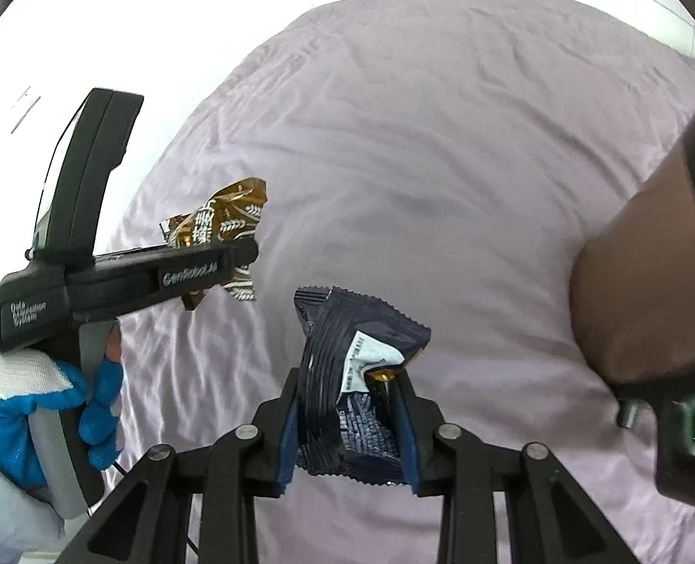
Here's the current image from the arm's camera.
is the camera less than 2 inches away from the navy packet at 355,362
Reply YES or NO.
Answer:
NO
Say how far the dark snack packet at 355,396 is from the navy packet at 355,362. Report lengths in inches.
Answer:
0.5 inches
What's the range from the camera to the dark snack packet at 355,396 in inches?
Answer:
3.8 inches
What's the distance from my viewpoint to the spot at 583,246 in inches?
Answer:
6.5 inches
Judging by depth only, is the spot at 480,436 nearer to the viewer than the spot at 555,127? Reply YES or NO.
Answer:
YES
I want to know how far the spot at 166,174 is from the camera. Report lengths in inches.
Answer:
14.9 inches
